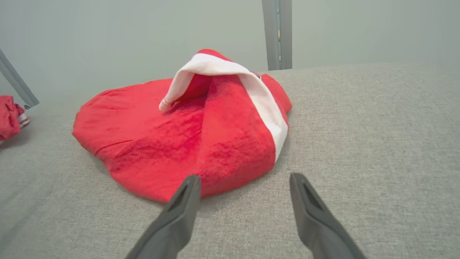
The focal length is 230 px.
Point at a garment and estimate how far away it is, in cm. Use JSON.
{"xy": [149, 136], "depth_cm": 21.1}
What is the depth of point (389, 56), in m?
0.610
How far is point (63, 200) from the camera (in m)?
0.224
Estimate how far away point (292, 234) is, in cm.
15.8
